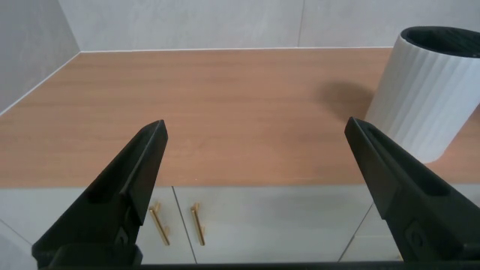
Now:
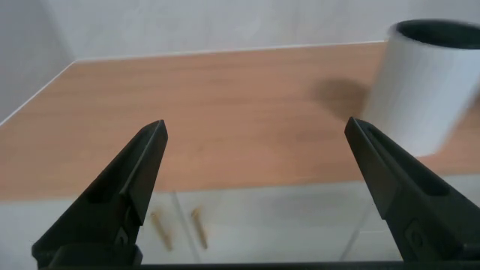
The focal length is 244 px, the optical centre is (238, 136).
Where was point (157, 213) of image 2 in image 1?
[155, 208]
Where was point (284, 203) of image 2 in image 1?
[283, 203]
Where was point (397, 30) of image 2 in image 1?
[404, 36]
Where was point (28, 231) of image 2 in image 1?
[26, 219]
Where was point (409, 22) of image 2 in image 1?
[416, 29]
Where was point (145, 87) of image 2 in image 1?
[150, 81]
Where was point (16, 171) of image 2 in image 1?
[17, 159]
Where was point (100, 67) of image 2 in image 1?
[105, 60]
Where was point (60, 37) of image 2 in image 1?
[66, 28]
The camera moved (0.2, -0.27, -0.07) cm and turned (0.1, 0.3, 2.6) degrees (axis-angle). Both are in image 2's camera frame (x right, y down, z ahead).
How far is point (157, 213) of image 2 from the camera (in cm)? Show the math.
Match in image 1: (155, 208)
Lens distortion: small
With the camera's turn undone = (155, 208) rotated by (-0.1, -0.3, -2.6) degrees = (157, 212)
Shift in y = 212 − 213 = -1 px, too small to triangulate
Depth by eye ≈ 46.6 cm
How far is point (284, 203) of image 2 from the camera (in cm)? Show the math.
Match in image 1: (283, 203)
Lens distortion: small
With the camera's turn undone = (283, 203) rotated by (-0.1, -0.3, -2.6) degrees = (285, 201)
Shift in y = 201 − 203 = -2 px, too small to triangulate
Depth by eye ≈ 46.9 cm
